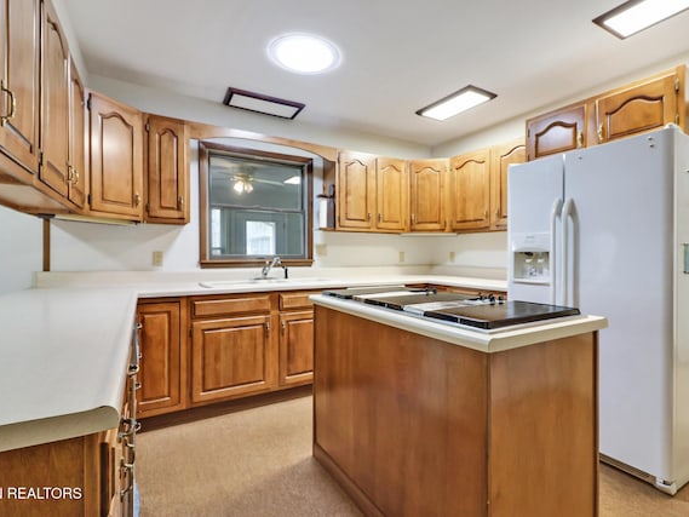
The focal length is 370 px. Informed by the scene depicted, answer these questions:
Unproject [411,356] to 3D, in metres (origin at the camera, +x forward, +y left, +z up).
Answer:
(1.32, -0.24, -0.35)

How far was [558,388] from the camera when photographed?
1204 millimetres

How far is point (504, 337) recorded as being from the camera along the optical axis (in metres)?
1.03

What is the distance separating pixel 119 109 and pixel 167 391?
185 centimetres

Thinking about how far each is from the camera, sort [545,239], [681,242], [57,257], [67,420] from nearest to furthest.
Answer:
[67,420], [681,242], [545,239], [57,257]

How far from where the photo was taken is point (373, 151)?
13.1 ft

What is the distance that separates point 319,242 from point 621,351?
255cm

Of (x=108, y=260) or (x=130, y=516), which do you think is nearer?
(x=130, y=516)

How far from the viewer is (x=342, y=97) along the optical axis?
3.06 metres

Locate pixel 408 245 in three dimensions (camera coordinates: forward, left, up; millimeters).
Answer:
(4258, -739, 153)

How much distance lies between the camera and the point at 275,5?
196 cm

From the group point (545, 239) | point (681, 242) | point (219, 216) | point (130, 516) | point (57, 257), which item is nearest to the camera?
point (130, 516)

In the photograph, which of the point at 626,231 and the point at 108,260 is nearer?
the point at 626,231

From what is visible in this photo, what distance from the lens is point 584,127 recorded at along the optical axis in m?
2.42

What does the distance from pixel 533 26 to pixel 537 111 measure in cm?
137

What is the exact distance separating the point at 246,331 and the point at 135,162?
1.37 meters

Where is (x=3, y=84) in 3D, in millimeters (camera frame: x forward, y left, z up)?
(1085, 951, 487)

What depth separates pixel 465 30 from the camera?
2139mm

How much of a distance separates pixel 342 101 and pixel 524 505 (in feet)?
9.65

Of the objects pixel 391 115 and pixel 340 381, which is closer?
pixel 340 381

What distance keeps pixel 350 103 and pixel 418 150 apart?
4.61 ft

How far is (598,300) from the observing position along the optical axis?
1914mm

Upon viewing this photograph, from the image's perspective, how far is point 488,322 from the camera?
1079 millimetres
